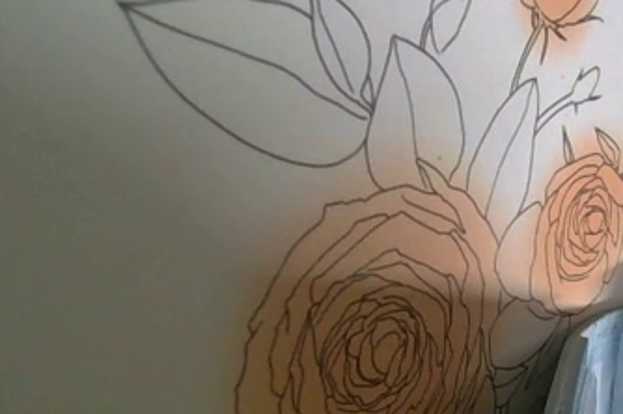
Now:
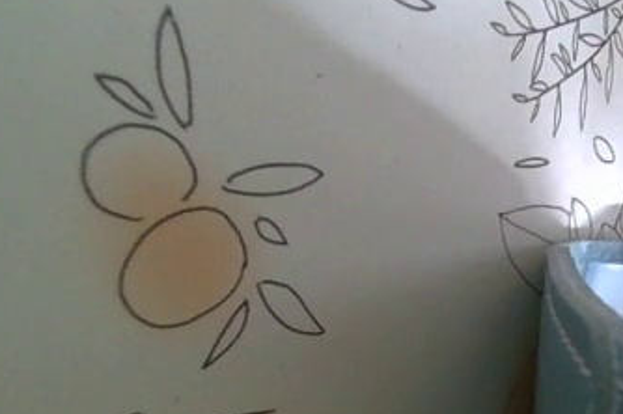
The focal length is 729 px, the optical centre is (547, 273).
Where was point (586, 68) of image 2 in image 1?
out of view
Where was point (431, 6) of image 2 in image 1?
out of view
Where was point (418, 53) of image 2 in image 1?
out of view
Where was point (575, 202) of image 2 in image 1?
out of view
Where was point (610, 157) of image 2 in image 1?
out of view
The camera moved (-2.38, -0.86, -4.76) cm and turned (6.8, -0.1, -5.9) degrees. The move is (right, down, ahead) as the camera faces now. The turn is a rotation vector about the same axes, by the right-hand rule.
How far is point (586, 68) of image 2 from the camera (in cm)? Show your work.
In image 1: out of view, so can't triangulate
Depth by eye ≈ 11.4 cm
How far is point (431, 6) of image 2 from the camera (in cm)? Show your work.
In image 1: out of view, so can't triangulate
Depth by eye ≈ 8.7 cm
